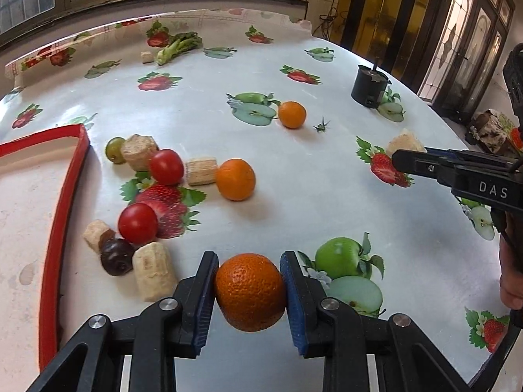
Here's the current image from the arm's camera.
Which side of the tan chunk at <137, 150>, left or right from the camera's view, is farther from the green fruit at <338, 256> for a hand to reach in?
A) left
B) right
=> A)
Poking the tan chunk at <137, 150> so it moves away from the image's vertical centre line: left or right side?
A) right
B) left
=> A)
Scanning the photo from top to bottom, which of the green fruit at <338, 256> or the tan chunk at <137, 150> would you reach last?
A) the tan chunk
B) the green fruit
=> B)
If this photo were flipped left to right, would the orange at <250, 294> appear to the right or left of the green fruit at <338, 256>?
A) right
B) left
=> A)
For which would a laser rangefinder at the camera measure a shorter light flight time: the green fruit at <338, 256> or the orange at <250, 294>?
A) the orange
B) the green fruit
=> A)
